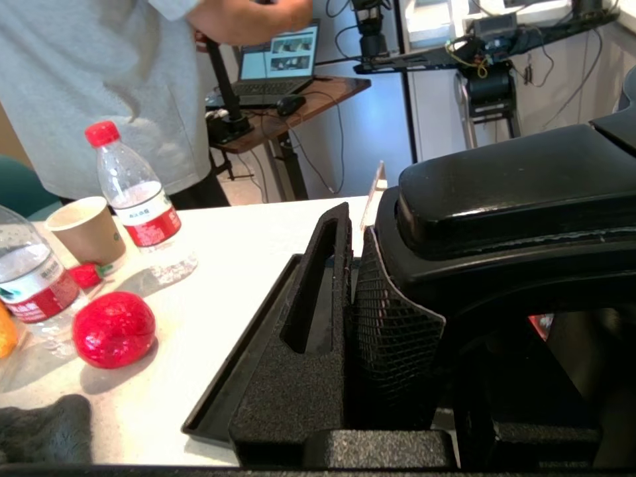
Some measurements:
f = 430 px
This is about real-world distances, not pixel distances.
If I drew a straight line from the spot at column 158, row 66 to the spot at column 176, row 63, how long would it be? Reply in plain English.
The direct distance between the spot at column 158, row 66 and the spot at column 176, row 63 works out to 3.4 centimetres.
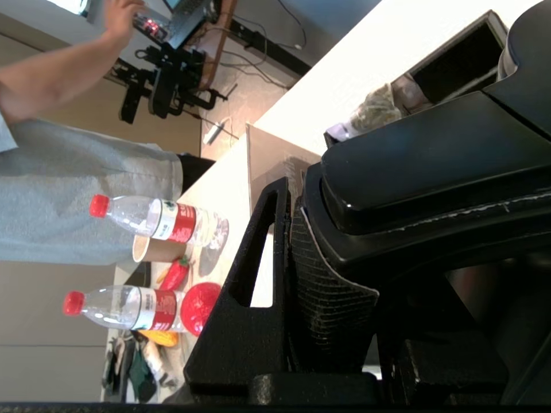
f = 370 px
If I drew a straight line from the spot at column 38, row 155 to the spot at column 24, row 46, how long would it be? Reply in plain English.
The direct distance between the spot at column 38, row 155 and the spot at column 24, row 46 works out to 265.5 centimetres.
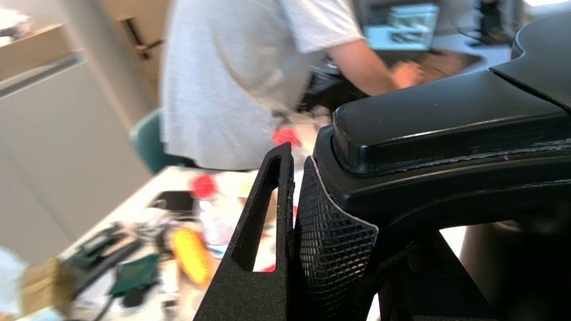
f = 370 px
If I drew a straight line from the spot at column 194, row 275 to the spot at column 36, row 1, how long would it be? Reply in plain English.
The direct distance between the spot at column 194, row 275 and the spot at column 36, row 1 works out to 188.8 centimetres.
